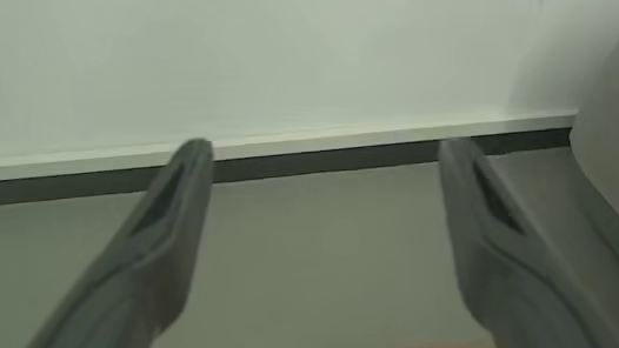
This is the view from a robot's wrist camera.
Question: Judge whether pixel (255, 221) lies more than 100cm away from the camera.
(A) No (B) Yes
Answer: A

Question: what depth is pixel (218, 338) at
(A) 41.7cm (B) 59.9cm
Answer: B

Question: How far away does pixel (578, 124) sit from the point where this was shot?
(A) 65.4cm (B) 28.5cm (C) 99.1cm (D) 43.1cm
Answer: A

Question: Find the distance between pixel (218, 338) and pixel (235, 258).
(A) 10.5cm (B) 5.0cm
Answer: A

Question: I want to know how far pixel (255, 221) is from pixel (578, 124).
(A) 40.3cm (B) 19.2cm
Answer: A

Question: How far does the camera sit from pixel (61, 115)?
(A) 64.2cm (B) 34.1cm
Answer: A

Question: What's the z-distance of pixel (441, 22) from the camera?
(A) 135.3cm (B) 47.5cm (C) 67.3cm (D) 95.4cm
Answer: C

